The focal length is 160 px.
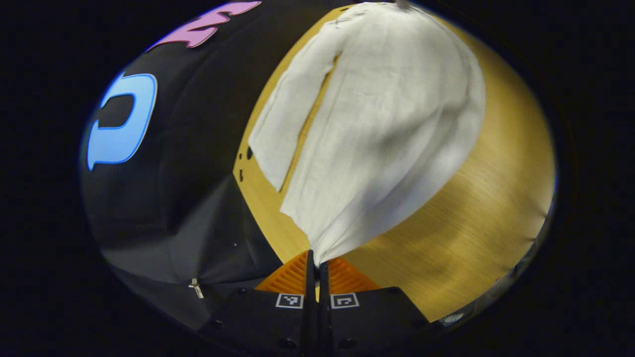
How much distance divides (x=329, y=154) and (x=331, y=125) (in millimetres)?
56

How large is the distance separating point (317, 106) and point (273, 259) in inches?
31.67

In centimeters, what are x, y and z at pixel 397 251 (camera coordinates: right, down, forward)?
(9.6, 9.5, 15.5)

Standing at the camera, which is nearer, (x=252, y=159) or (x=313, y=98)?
(x=313, y=98)

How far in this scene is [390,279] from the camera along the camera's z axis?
0.497 ft

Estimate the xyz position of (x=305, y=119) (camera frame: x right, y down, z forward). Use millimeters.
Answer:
(-23, -138, 290)

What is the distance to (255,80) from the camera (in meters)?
0.44

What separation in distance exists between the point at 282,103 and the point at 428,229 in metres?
0.42

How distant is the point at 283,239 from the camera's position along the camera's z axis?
0.32m

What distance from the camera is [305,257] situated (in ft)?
0.39

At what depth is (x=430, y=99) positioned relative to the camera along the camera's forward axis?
12.7cm

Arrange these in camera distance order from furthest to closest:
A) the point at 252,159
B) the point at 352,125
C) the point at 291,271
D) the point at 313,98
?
the point at 252,159, the point at 313,98, the point at 352,125, the point at 291,271

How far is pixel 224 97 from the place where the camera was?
0.41 m

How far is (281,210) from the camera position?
331 mm

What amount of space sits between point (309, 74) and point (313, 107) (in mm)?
124

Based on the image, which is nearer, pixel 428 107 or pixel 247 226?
pixel 428 107

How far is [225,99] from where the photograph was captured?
1.348ft

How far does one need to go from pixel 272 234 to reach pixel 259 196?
131mm

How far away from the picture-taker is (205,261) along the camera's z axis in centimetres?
47.5

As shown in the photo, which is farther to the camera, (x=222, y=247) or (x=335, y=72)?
(x=222, y=247)

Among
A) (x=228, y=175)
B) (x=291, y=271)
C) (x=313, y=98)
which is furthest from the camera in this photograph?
(x=228, y=175)

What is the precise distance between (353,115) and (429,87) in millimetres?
123

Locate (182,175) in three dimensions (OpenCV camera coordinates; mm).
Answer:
(-492, -23, 426)
